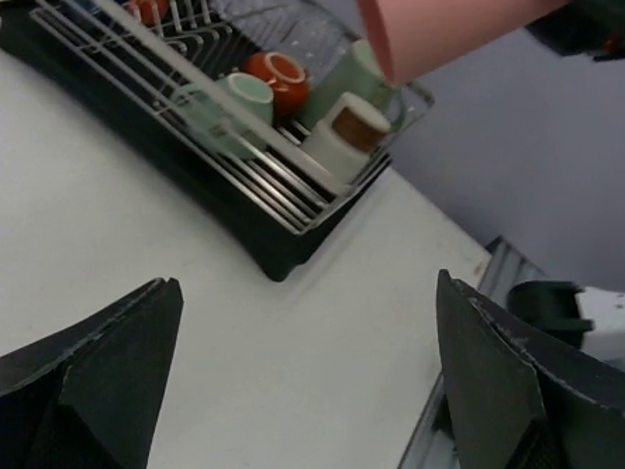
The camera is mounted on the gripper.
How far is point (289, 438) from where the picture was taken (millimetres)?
Its depth is about 473 mm.

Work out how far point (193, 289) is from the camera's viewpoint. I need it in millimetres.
I'd estimate 519 mm.

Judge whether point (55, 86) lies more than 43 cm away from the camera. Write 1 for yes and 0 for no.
1

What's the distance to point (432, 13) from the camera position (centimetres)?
I'd say 30.7 cm.

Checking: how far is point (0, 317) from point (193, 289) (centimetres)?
~16.0 cm

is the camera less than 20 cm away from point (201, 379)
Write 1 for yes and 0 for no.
0

